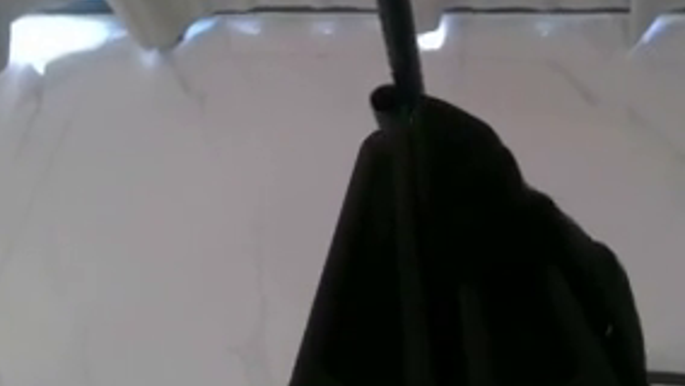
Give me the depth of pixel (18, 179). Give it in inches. About 60.7 in.
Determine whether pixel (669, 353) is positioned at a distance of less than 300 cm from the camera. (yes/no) Yes.
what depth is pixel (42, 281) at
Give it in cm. About 141.7 cm.
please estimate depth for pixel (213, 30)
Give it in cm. About 163.8 cm.
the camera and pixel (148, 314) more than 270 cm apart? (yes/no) No.
